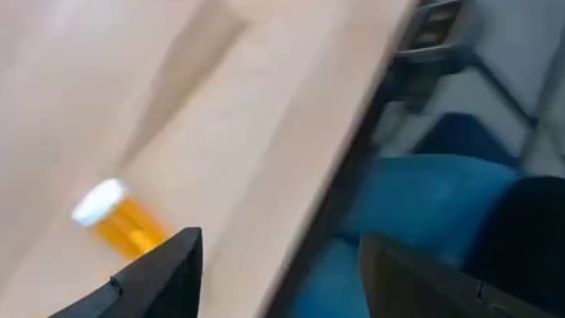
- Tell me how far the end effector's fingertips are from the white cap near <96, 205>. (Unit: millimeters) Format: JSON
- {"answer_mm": 141}
